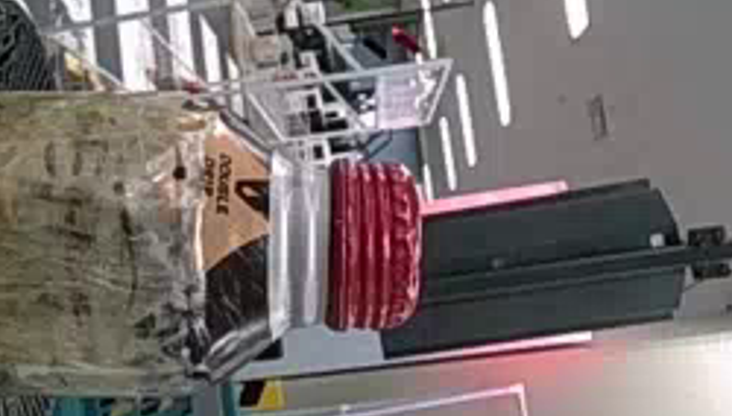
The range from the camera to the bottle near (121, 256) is 4.6 in.
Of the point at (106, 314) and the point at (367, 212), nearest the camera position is the point at (106, 314).
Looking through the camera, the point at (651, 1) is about 138.1 in away.
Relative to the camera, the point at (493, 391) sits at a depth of 83.6 in.
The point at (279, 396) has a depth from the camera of 87.0 in.
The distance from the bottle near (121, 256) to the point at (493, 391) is 84.4 in.
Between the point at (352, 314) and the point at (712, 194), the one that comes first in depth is the point at (352, 314).
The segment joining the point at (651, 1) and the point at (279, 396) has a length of 109.7 in.
